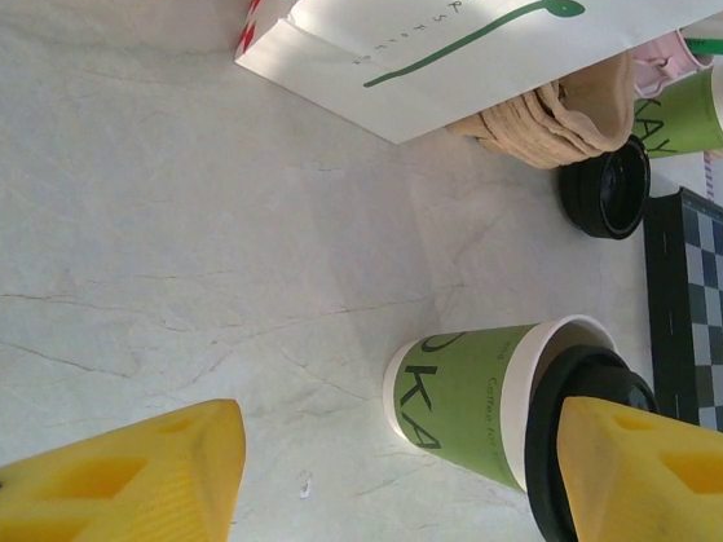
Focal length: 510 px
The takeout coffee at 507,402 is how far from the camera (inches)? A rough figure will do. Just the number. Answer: 8
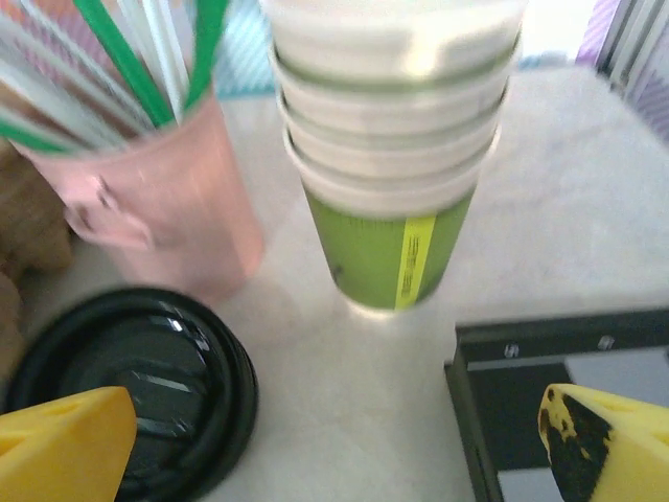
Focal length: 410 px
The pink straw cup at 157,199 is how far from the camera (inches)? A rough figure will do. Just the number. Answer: 7
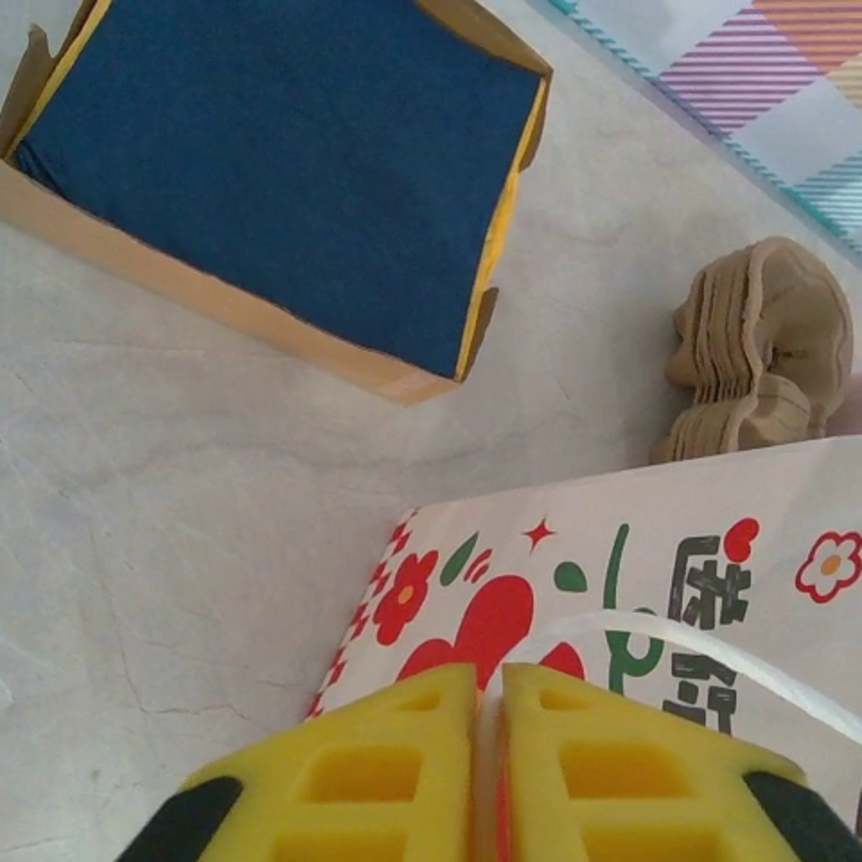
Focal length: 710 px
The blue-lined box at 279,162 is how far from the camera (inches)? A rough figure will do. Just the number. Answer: 13
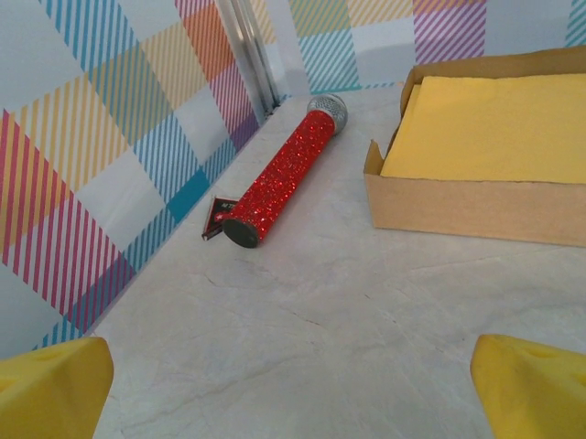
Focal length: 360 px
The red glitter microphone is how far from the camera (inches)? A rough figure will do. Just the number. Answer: 14
